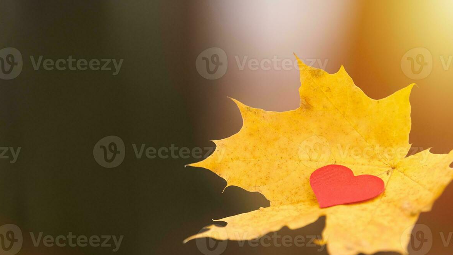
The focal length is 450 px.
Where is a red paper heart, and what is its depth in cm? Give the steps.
Location: (343, 186)
Edge pixels: (309, 183), (384, 188)
Apparent span = √((384 - 309)² + (188 - 183)²) = 75 px
Physical span ≈ 3.2 cm
Distance from the camera = focal length × physical span / apparent span = 450 × 3.2 / 75 = 19.2 cm
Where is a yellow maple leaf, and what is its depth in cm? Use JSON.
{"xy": [332, 142], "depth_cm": 20.8}
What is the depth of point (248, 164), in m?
0.208
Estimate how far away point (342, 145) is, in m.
0.209
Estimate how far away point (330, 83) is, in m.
0.210
